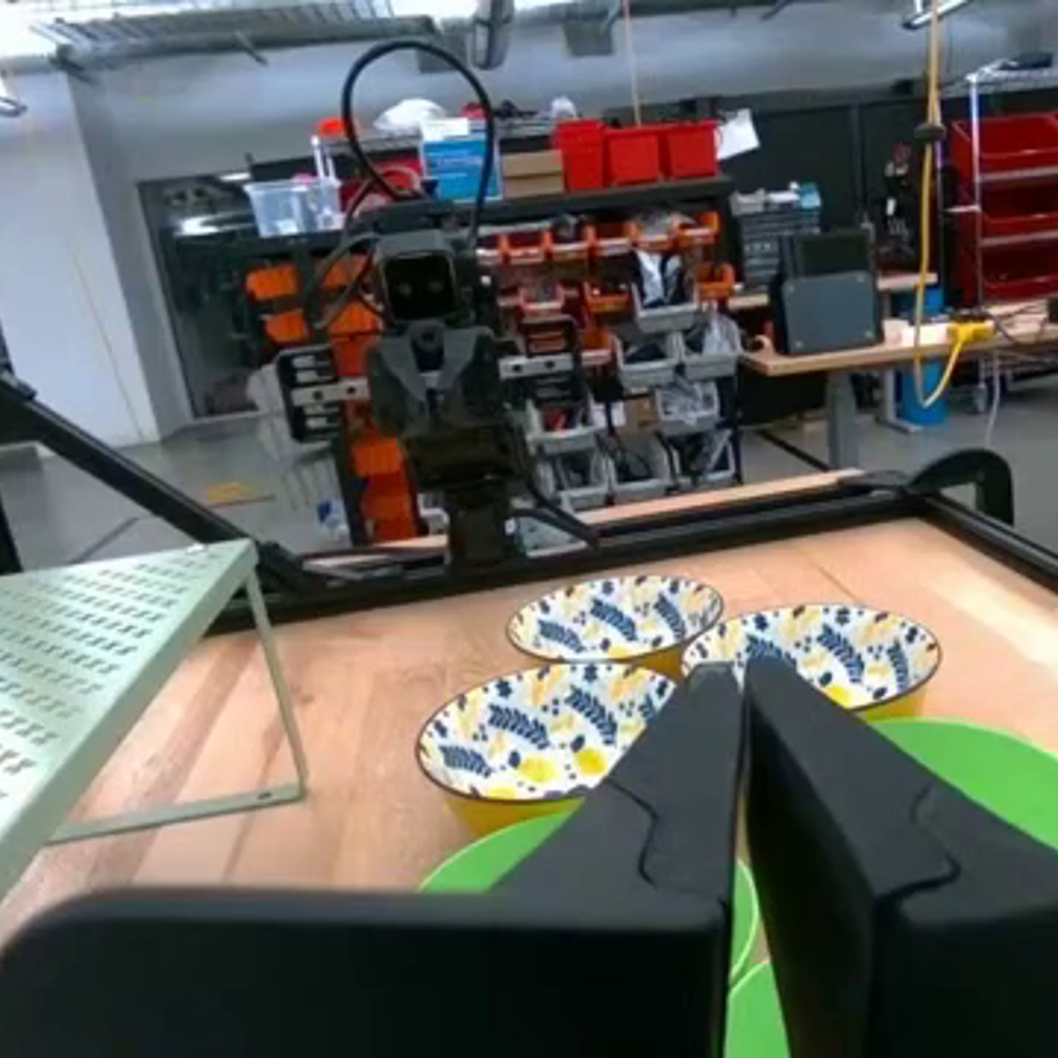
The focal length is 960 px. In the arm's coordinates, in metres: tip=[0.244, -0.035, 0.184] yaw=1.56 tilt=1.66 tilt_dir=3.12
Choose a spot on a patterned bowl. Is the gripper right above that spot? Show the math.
Patterned bowl: at (862, 650)
Where the gripper would land: below the image
Offset right in the image ≈ 0.086 m
Offset up in the image ≈ 0.360 m
Image right, in the arm's axes = (cos(yaw), sin(yaw)) = (cos(1.56), sin(1.56)) = (0.011, 1.000)
Image up, in the arm's axes = (-sin(yaw), cos(yaw)) = (-1.000, 0.011)
Move = offset right * image right + offset up * image up = 0.086 * (0.011, 1.000) + 0.360 * (-1.000, 0.011) = (-0.359, 0.090) m
Target = tip + move = (0.244, -0.035) + (-0.359, 0.090) = (-0.115, 0.055) m
Length of the move = sqrt((-0.359)^2 + 0.090^2) = 0.370 m
Lined up (within 0.02 m)? 0.370 >= 0.02, so no
